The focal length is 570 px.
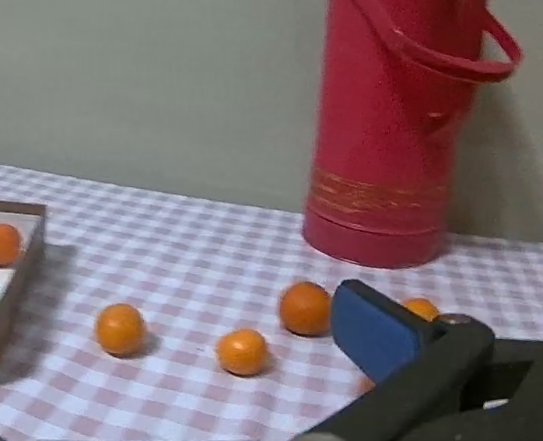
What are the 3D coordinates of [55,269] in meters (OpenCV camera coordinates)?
(-0.182, 0.045, 0.471)

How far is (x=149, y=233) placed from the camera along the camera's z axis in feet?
1.889

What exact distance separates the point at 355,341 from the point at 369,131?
0.416 meters

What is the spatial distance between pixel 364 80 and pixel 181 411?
332mm

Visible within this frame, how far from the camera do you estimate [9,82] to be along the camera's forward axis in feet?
2.399

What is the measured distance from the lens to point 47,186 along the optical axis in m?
0.664

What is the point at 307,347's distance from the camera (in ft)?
1.357

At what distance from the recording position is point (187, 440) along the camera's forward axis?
30.4cm

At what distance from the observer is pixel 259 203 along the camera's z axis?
2.382ft

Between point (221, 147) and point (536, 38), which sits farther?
point (221, 147)

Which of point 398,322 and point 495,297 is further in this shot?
point 495,297

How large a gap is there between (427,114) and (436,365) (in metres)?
0.456

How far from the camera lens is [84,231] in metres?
0.559

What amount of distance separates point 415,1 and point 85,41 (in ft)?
1.424

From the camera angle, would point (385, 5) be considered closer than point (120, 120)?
Yes

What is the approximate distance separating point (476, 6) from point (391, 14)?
78 mm

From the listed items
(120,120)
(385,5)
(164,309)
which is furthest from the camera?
(120,120)

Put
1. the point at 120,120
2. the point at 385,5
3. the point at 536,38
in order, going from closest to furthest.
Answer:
the point at 385,5 < the point at 536,38 < the point at 120,120

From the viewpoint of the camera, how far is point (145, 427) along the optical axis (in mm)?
309

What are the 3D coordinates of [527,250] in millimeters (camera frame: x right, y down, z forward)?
(300, 41, 630)

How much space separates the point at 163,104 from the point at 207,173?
0.102 m

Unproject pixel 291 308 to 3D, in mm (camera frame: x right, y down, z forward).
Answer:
(15, 64, 419)

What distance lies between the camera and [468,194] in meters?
0.678
